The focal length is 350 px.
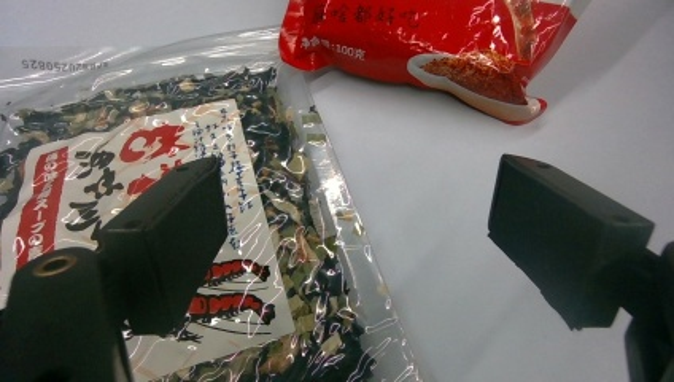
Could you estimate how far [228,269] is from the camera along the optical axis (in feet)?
0.43

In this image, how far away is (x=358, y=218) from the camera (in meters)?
0.15

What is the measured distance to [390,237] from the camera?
153 mm

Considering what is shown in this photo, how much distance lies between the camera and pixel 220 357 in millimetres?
116

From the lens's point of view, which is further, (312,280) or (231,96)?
(231,96)

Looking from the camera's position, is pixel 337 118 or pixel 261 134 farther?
pixel 337 118

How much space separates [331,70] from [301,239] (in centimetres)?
11.6

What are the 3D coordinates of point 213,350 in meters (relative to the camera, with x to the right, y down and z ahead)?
(-0.042, 0.054, 0.116)

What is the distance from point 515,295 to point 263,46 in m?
0.19

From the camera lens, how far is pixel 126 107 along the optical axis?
0.18 meters

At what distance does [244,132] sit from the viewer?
16.7cm

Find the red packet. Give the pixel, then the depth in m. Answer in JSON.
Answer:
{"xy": [429, 35], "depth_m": 0.173}

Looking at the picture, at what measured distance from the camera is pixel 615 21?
23.8 cm

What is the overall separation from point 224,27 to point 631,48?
0.27 metres

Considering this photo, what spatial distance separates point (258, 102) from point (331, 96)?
0.04 m

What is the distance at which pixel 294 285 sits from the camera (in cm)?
13.0

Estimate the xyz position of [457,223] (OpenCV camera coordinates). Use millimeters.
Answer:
(55, 15, 157)

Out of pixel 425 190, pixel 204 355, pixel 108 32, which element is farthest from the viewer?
pixel 108 32
